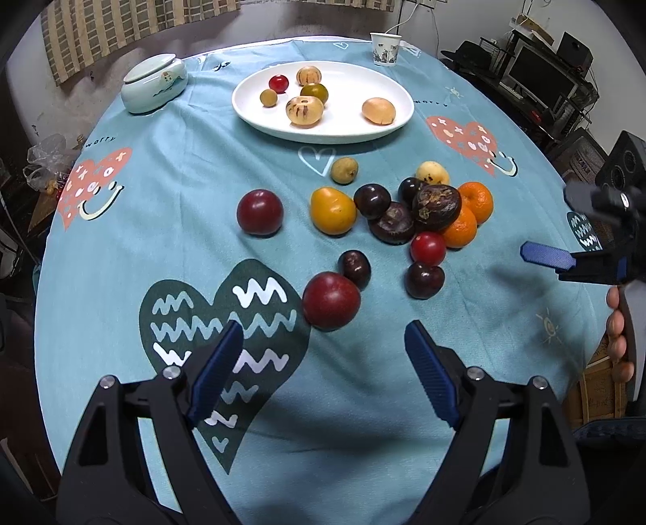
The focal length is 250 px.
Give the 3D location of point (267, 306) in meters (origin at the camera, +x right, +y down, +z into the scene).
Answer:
(-0.041, 0.037, 0.178)

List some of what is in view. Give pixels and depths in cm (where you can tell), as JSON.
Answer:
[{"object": "red plum", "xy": [331, 301], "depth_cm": 15.5}, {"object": "white plate", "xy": [347, 129]}, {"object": "blue tablecloth", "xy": [182, 182], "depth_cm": 22.8}, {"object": "loose fruits", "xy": [404, 218], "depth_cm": 20.7}]

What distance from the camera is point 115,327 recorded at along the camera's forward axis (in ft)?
0.50

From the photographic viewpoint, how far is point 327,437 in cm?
13.8

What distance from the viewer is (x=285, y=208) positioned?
0.22 metres

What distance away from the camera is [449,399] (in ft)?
0.21

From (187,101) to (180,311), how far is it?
0.36 meters

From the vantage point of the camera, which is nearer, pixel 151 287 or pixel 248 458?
pixel 248 458

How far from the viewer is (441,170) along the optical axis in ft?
0.74

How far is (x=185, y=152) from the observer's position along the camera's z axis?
0.25 meters

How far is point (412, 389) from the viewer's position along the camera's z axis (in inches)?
6.20

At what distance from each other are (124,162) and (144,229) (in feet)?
0.47

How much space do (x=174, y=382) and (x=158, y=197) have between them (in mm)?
223

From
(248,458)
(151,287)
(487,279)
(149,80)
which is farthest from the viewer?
(149,80)

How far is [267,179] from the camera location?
23.3 cm

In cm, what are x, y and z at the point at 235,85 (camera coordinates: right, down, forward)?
(-15.0, -29.5, 33.5)

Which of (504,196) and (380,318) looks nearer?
(380,318)

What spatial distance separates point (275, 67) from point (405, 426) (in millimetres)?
498
